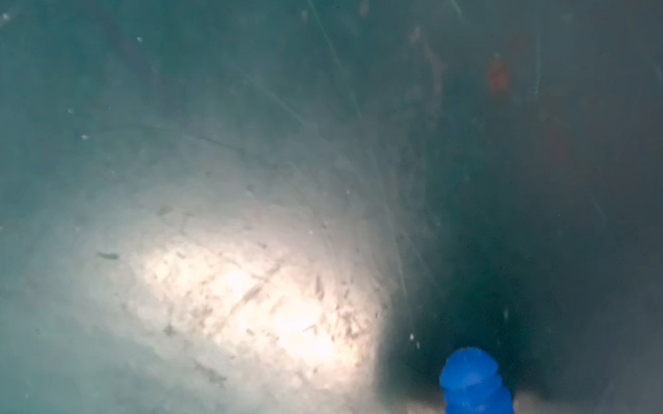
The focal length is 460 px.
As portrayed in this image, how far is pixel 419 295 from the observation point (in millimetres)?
107

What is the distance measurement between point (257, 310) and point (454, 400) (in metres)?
0.052

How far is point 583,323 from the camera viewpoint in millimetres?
97

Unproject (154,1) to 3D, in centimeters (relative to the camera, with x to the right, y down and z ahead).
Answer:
(-3.6, -4.1, 11.3)

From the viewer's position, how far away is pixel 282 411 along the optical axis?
0.122m

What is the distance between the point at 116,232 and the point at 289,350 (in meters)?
0.048

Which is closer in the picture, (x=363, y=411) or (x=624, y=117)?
(x=624, y=117)

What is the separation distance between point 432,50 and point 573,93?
32 mm

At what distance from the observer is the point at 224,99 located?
4.43 inches

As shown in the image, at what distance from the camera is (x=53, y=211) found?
128 mm

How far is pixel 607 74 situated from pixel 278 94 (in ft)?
0.236

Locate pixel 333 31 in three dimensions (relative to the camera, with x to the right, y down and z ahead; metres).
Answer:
(0.002, -0.035, 0.103)

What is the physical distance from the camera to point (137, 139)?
0.392 ft

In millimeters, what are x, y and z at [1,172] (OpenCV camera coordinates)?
(-74, -7, 130)

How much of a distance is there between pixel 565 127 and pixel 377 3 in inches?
1.87

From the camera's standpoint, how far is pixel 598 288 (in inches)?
3.75

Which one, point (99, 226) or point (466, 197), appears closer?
point (466, 197)

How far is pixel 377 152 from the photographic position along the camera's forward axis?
0.344ft

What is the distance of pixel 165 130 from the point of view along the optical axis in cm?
11.7

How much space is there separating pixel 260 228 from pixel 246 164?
1.4 cm
